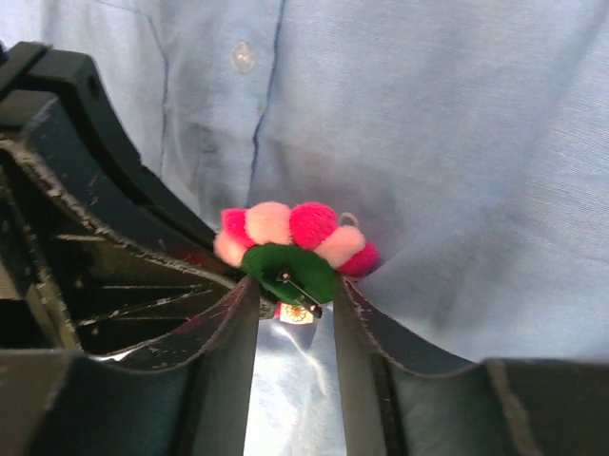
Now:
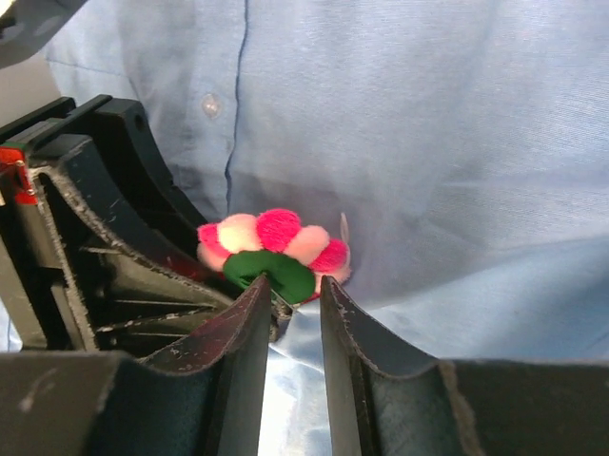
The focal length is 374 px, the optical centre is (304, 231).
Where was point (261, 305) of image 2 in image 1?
on the gripper
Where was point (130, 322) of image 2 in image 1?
moved
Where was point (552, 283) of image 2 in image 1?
out of view
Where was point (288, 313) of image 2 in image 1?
moved
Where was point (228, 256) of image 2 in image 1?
moved
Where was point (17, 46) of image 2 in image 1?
moved
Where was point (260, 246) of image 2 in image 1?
moved
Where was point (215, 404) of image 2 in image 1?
on the gripper
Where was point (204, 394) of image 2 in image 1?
on the gripper
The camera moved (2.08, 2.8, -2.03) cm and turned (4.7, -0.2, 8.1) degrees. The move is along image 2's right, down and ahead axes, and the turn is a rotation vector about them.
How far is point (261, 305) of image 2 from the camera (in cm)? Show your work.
Same point in image 1: it moves with the camera, so can't triangulate
Estimated depth ≈ 11.7 cm
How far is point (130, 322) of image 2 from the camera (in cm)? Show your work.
Same point in image 1: it moved, so can't triangulate
Estimated depth ≈ 16.0 cm
